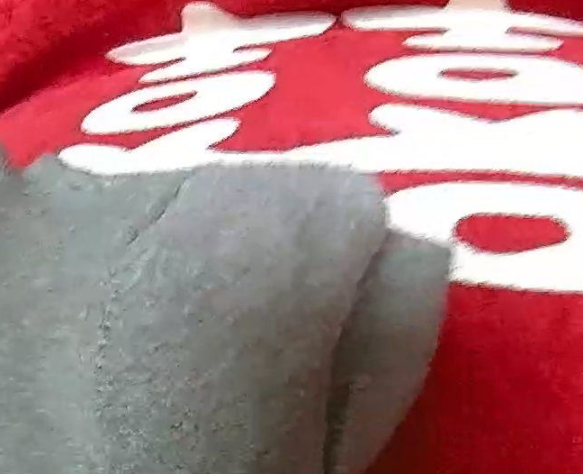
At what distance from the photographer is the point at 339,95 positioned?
31.1cm

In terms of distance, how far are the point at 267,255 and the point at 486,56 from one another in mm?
256

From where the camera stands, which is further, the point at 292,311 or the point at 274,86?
the point at 274,86

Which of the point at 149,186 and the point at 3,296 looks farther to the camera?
the point at 149,186

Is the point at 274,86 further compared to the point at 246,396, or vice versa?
the point at 274,86

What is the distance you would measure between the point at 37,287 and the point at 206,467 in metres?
0.11

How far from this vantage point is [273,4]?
14.84 inches

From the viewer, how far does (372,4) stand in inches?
14.88

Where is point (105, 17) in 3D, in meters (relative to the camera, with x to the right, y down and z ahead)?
(-0.136, -0.177, 0.391)

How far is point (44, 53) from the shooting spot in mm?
419

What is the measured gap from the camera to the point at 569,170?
0.738 ft

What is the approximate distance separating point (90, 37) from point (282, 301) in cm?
37.1

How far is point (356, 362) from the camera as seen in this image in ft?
0.45

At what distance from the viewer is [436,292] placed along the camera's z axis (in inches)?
6.72

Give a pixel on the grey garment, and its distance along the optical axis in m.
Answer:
[162, 330], 0.124 m

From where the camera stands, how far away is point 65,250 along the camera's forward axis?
19.2 cm

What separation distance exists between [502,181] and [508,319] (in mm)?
74

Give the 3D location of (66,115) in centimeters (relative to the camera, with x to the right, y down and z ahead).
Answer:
(-17.2, -10.1, 40.4)
